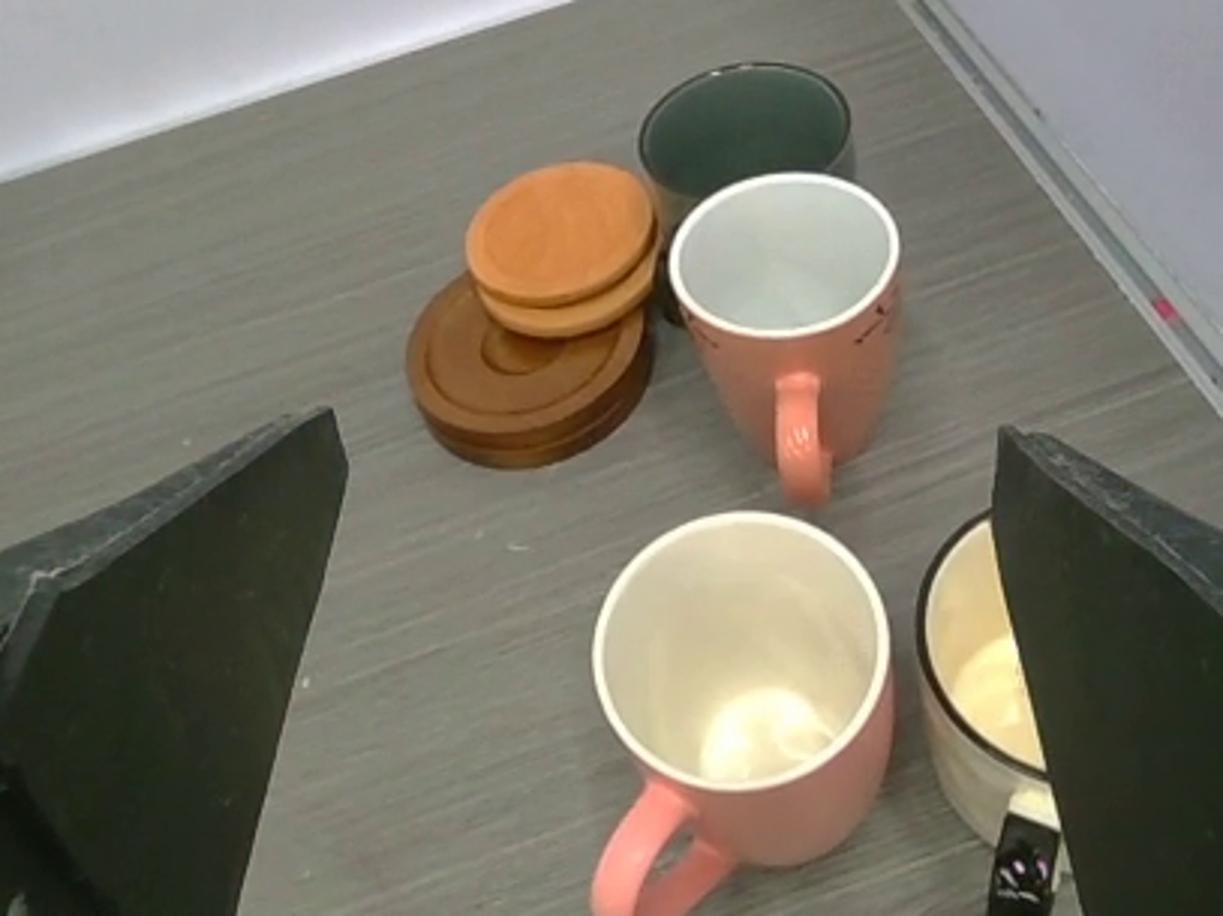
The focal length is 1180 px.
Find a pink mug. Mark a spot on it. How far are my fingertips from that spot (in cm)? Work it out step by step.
Where the fingertips would meet: at (658, 456), depth ≈ 14.9 cm
Pink mug: at (740, 659), depth ≈ 38.7 cm
Ahead = object depth − fingertip depth = 38.7 − 14.9 = 23.8 cm
Right of the fingertips ≈ 2.3 cm
Down from the fingertips ≈ 9.5 cm
Total distance = √(ahead² + right² + down²) = √(23.8² + 2.3² + 9.5²) = 25.7 cm
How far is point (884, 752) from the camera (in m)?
0.339
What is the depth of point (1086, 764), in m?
0.114
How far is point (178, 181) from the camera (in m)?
0.690
